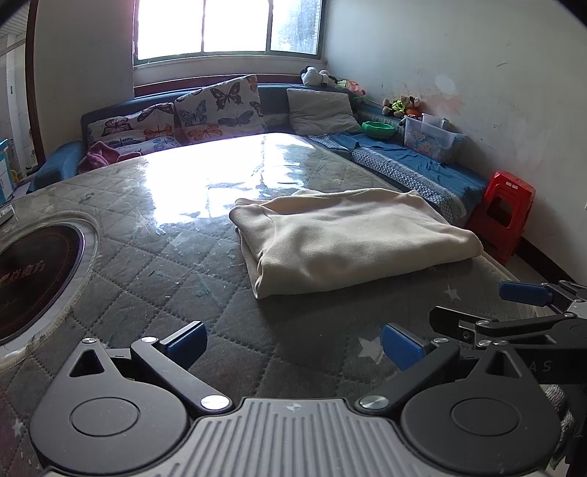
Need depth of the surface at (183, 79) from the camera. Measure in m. 1.794
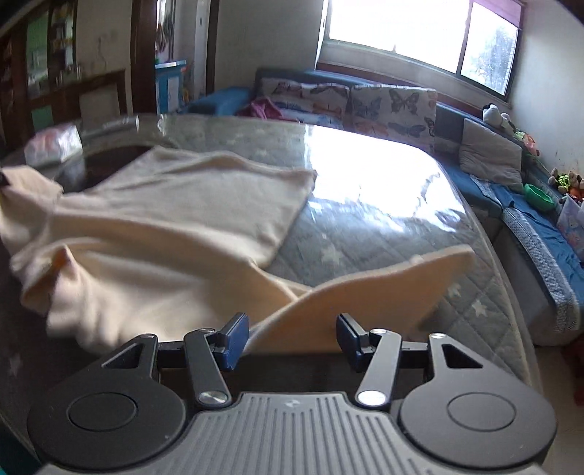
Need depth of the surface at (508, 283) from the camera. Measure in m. 0.260
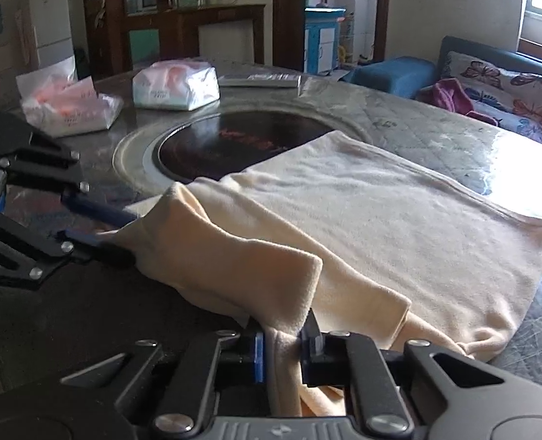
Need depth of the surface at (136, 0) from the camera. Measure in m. 4.007
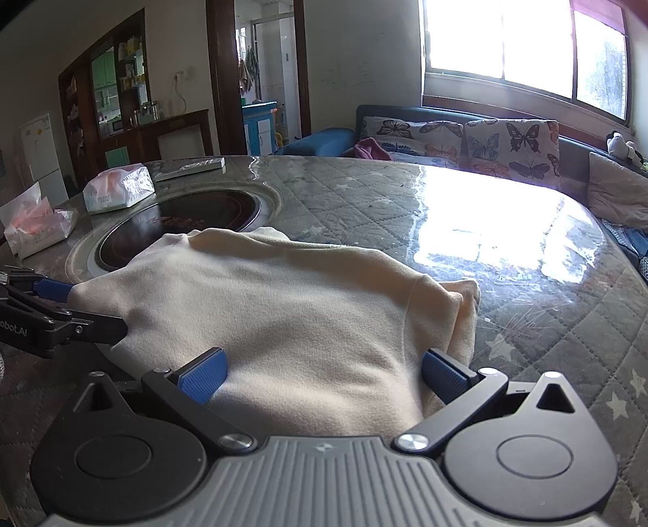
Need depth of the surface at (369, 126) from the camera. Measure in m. 1.667
